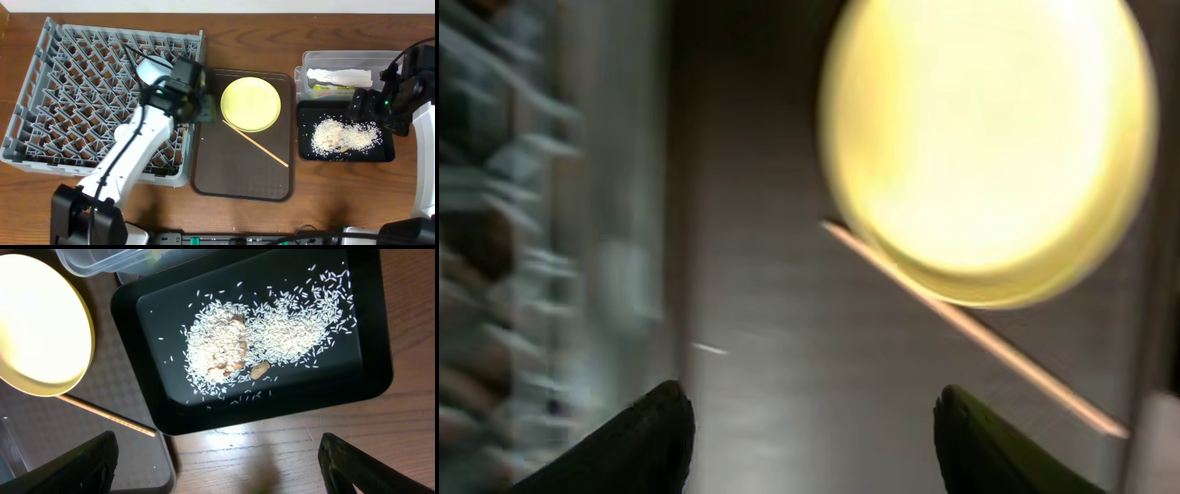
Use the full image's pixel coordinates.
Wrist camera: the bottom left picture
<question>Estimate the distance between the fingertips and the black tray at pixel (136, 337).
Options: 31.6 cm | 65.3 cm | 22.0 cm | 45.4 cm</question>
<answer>22.0 cm</answer>
